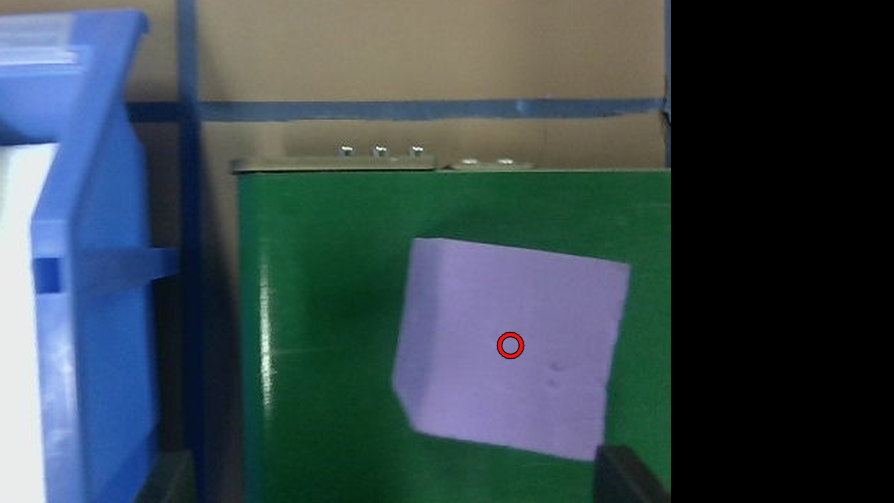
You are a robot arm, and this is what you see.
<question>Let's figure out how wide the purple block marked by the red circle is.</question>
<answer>8.2 centimetres</answer>
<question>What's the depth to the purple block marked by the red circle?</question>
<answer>25.0 centimetres</answer>
